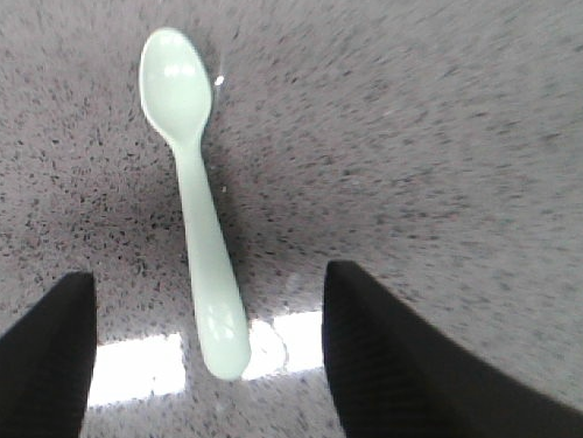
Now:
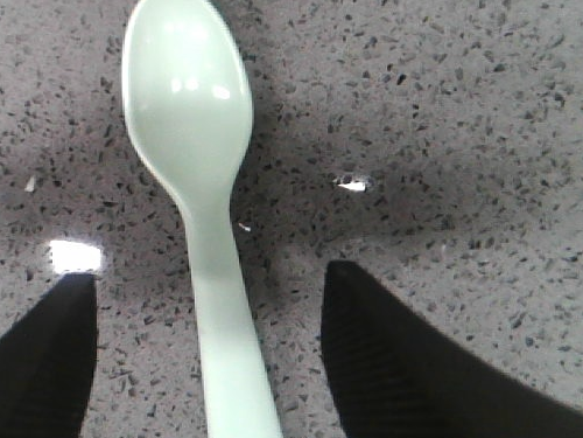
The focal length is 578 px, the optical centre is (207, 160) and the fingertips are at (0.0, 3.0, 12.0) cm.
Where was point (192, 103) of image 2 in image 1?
[176, 77]
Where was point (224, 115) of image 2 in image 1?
[195, 84]
